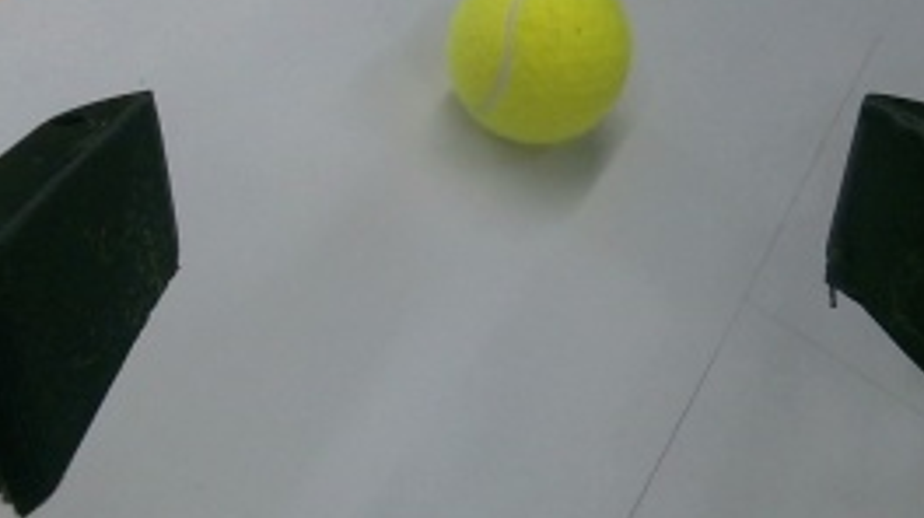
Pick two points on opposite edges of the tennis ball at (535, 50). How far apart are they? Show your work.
Real size ≈ 6.2 cm
Endpoints: (449, 50), (628, 50)
Size in the image = 628 - 449 = 179 px
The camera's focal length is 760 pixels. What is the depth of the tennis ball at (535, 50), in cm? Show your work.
Distance from the camera = focal length × real size / size in the image = 760 × 6.2 / 179 = 26.3 cm
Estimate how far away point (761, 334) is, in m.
0.262
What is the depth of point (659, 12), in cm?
36.1
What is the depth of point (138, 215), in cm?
8.7
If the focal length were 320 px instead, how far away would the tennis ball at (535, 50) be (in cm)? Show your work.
Distance from the camera = focal length × real size / size in the image = 320 × 6.2 / 179 = 11.1 cm
